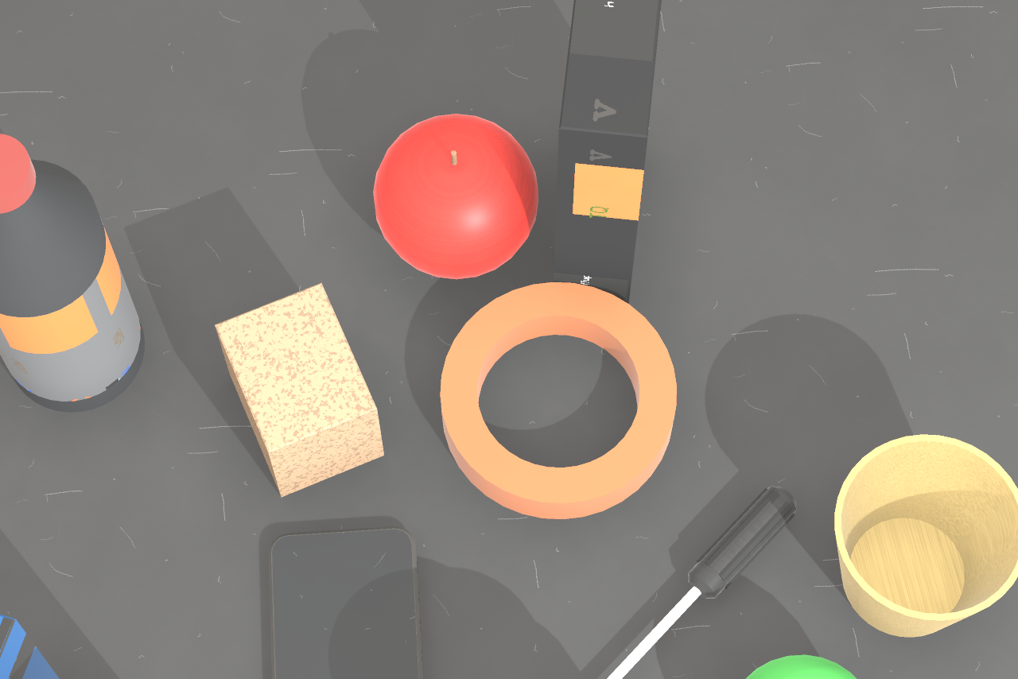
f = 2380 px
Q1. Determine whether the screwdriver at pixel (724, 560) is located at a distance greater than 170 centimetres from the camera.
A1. no

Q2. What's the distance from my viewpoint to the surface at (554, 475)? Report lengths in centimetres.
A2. Relative to the camera, the surface at (554, 475) sits at a depth of 109.6 centimetres.

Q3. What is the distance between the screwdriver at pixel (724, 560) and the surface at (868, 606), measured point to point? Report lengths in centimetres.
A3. Between the screwdriver at pixel (724, 560) and the surface at (868, 606), the distance is 7.2 centimetres.

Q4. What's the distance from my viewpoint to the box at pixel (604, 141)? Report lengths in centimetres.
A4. Seen from the camera, the box at pixel (604, 141) lies at a depth of 99.3 centimetres.

